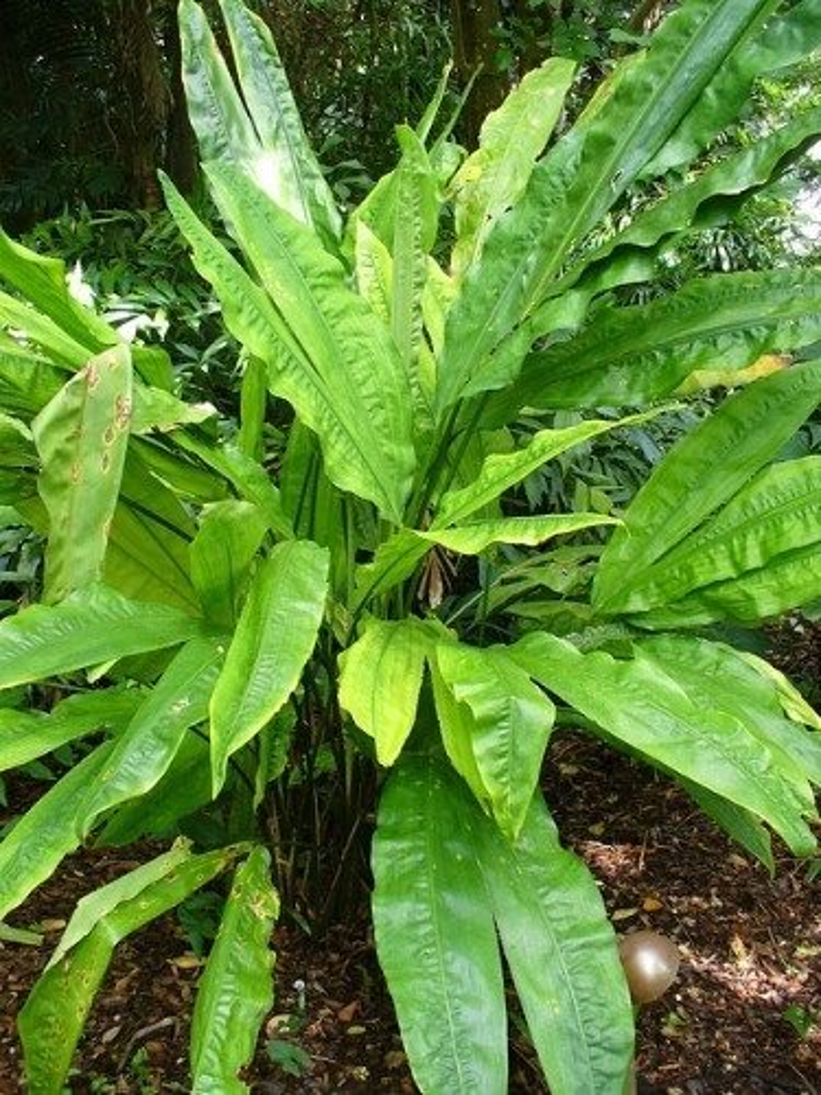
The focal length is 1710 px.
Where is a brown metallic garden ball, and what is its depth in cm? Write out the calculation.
Position in the image: (649, 964)
Edges: (646, 931), (651, 1001)
Size in the image = √((651 − 646)² + (1001 − 931)²) = 70 px
Actual size ≈ 8.4 cm
Depth = focal length × actual size ÷ size in the image = 1710 × 8.4 ÷ 70 = 205.2 cm
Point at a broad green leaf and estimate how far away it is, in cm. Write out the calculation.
Position in the image: (327, 331)
Edges: (222, 165), (406, 493)
Size in the image = √((406 − 222)² + (493 − 165)²) = 376 px
Actual size ≈ 48.2 cm
Depth = focal length × actual size ÷ size in the image = 1710 × 48.2 ÷ 376 = 219.2 cm
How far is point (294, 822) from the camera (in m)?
2.456
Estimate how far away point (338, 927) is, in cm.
252.3
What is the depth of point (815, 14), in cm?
207.6
